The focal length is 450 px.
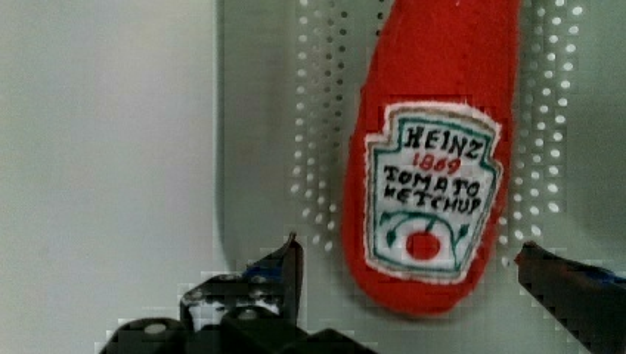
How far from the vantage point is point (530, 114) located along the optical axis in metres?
0.212

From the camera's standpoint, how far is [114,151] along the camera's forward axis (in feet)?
0.736

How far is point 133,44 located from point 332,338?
0.646 feet

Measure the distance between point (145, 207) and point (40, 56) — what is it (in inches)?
3.56

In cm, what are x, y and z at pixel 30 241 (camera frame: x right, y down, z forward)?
(-13.6, 3.3, 21.5)

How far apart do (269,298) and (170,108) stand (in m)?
0.147

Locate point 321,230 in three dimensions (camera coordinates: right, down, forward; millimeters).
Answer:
(1, 29, 223)

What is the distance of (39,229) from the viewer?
0.708ft

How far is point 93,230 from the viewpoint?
21.9 cm

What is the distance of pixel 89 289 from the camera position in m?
0.215

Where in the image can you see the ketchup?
(431, 155)

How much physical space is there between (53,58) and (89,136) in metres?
0.043

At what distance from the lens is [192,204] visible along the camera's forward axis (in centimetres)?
22.6

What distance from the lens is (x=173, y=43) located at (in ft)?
0.755

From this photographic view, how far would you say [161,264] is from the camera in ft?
0.723
